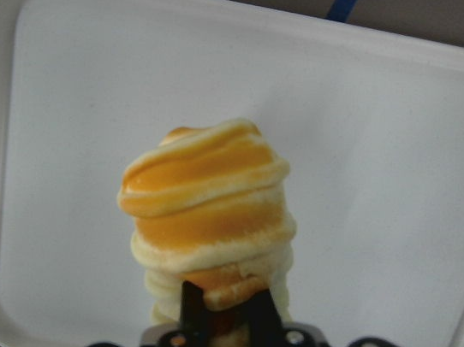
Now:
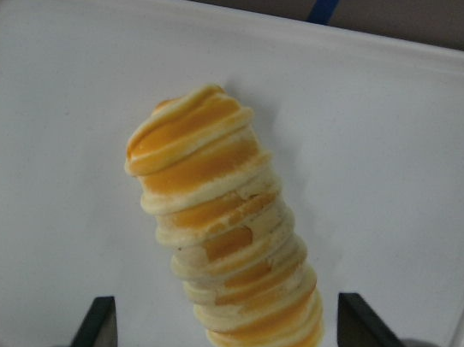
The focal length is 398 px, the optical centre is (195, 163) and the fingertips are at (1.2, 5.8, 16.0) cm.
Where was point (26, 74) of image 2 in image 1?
[54, 67]
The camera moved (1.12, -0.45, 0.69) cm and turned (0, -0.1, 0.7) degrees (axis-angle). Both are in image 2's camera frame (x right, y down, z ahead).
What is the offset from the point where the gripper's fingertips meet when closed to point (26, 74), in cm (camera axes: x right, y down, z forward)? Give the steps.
Match in image 1: (54, 67)
Lens distortion: small
With the camera's turn undone = (54, 67) rotated by (0, 0.1, -0.7) degrees = (54, 69)
Disparity in x = 54 - 26 = 28 px
Pixels from centre = 54 - 195 = -141 px
Depth = (focal length * move right - pixels from centre * move ahead) / disparity = (398 * 1.12 - (-141) * 0.69) / 28 = (445.76 - (-97.29)) / 28 = 543.05 / 28 = 19.4 cm
Right of the camera = (x - centre x) * depth / focal length = (26 - 195) * 19.4 / 398 = -8.2 cm
Down from the camera = (y - centre y) * depth / focal length = (74 - 163) * 19.4 / 398 = -4.3 cm
Offset = (right, down, depth) - fingertips = (-8.2, -4.3, 19.4) - (1.2, 5.8, 16.0) = (-9.4, -10.1, 3.4) cm
Between the fingers? no
